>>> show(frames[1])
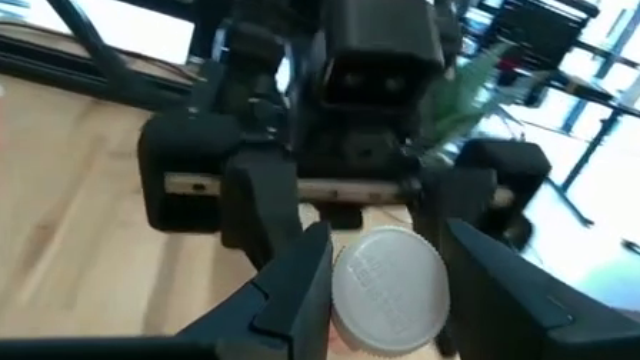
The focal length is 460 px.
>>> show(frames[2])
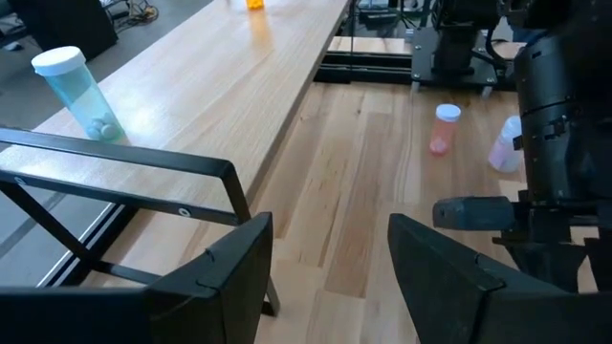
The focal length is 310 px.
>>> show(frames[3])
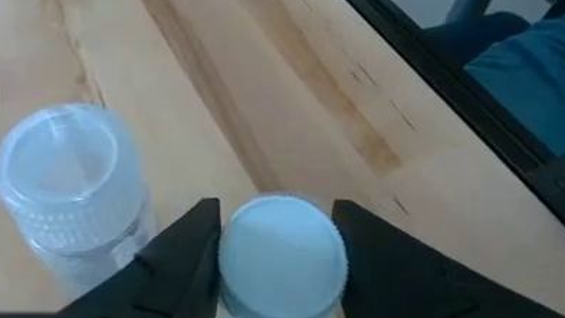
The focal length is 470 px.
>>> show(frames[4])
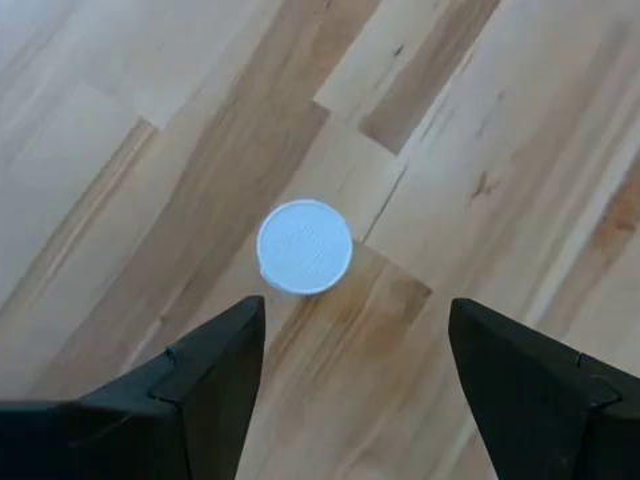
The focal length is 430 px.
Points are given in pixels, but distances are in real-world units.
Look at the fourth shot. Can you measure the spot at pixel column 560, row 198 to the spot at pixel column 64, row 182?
approximately 213 mm

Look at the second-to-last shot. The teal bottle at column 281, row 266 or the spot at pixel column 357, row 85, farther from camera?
the spot at pixel column 357, row 85

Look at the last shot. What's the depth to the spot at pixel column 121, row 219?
approximately 180 mm

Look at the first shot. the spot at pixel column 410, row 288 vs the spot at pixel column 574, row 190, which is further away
the spot at pixel column 574, row 190

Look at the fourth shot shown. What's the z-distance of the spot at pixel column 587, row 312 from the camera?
approximately 184 mm

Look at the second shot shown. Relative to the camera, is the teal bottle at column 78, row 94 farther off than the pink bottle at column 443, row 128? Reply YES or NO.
NO

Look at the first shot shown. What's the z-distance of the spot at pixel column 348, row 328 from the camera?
approximately 89 mm

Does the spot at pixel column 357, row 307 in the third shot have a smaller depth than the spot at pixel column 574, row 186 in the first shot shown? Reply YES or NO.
YES

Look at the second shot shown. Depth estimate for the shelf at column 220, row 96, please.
approximately 252 mm

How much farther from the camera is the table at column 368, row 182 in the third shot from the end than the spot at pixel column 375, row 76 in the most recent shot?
178 mm

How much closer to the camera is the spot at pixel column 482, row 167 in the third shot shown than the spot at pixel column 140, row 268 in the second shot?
122 mm

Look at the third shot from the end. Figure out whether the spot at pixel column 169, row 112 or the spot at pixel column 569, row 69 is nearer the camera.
the spot at pixel column 569, row 69

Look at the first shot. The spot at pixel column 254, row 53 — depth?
approximately 612 mm

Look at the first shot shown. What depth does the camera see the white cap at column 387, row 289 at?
approximately 92 mm

